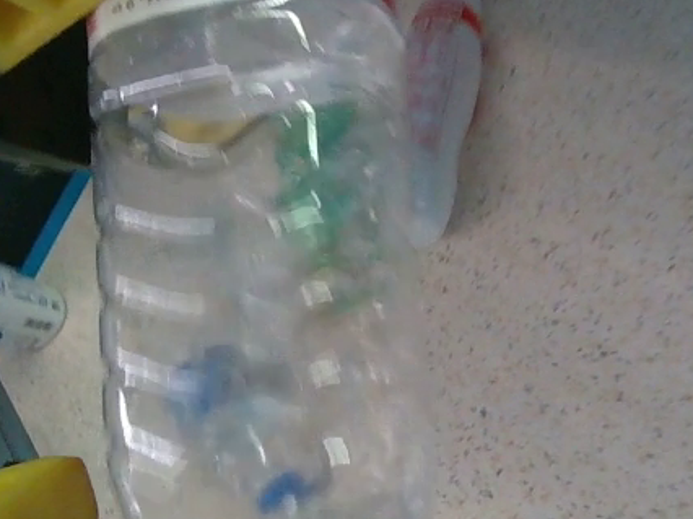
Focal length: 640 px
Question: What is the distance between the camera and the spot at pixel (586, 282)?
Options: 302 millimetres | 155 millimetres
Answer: 302 millimetres

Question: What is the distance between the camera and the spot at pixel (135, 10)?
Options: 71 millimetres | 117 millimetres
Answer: 117 millimetres

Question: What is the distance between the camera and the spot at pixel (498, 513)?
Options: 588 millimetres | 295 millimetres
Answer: 295 millimetres

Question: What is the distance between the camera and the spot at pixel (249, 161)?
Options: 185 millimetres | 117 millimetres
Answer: 117 millimetres

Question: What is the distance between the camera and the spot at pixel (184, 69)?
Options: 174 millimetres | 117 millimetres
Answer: 117 millimetres

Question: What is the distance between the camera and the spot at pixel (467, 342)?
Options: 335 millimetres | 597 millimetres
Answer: 335 millimetres

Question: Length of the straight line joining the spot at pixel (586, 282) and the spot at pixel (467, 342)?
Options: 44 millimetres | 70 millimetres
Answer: 70 millimetres

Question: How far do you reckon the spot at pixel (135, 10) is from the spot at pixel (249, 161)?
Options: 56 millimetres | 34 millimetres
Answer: 34 millimetres

